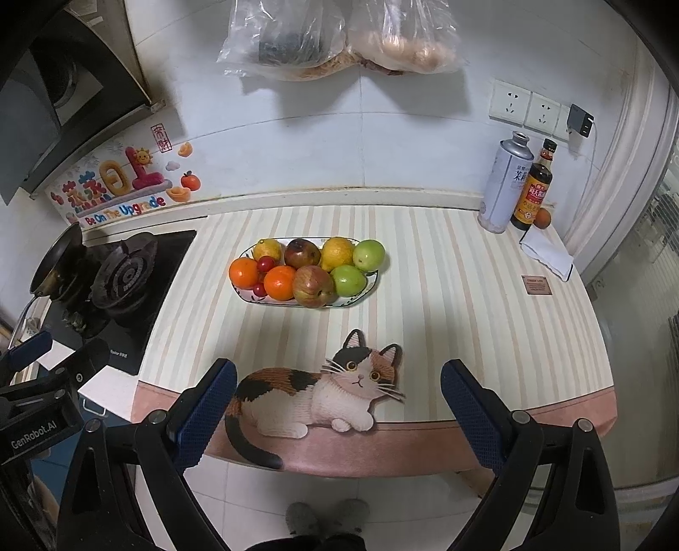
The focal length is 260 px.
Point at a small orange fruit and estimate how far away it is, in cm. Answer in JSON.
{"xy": [279, 278], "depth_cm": 43.1}
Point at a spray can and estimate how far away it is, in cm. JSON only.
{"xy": [514, 157], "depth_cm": 37.3}
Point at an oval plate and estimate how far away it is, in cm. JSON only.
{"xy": [345, 301], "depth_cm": 44.3}
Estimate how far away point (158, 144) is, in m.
0.462
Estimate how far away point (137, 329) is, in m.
0.452
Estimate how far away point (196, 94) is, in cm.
37.1
